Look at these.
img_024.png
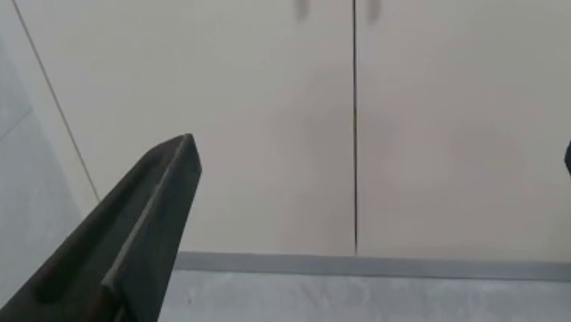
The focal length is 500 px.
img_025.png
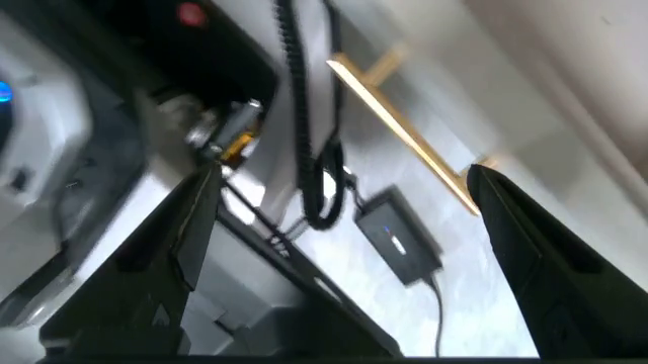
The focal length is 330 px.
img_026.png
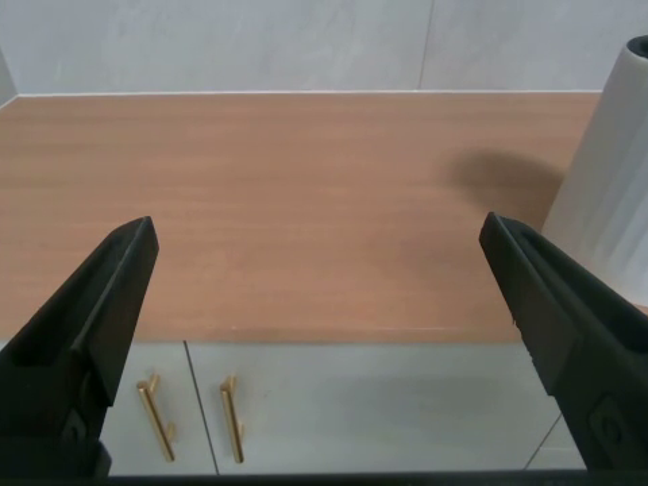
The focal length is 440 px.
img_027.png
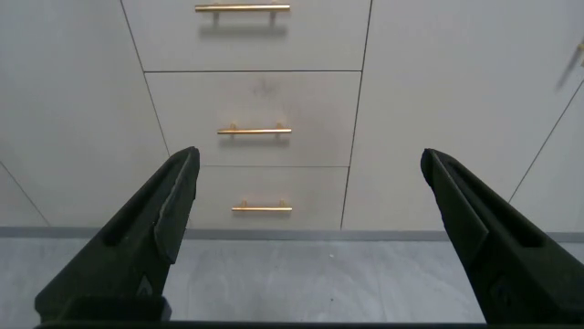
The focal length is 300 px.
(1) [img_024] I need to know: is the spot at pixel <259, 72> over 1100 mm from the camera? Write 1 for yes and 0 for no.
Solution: 0
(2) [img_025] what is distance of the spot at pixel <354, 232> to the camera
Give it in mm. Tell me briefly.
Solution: That's 782 mm.
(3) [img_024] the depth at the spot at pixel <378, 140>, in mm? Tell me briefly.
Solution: It's roughly 688 mm from the lens.
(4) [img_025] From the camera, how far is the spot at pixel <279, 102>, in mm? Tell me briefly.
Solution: Estimated at 416 mm.
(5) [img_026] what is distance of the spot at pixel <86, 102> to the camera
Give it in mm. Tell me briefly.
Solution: Somewhere near 784 mm.
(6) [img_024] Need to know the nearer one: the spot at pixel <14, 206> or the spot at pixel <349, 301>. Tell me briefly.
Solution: The spot at pixel <14, 206> is nearer the lens.
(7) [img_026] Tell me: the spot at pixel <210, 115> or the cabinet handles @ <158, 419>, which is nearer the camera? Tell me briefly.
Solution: Closer: the cabinet handles @ <158, 419>
